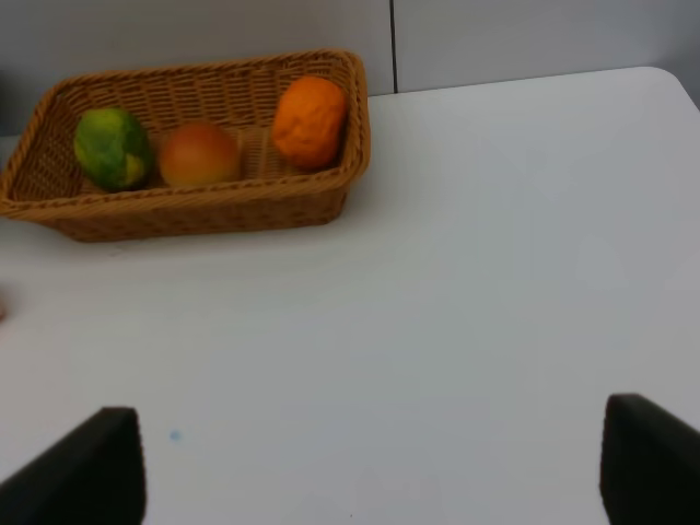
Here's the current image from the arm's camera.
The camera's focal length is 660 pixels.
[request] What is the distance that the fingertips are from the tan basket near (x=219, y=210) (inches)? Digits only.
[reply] 16.4
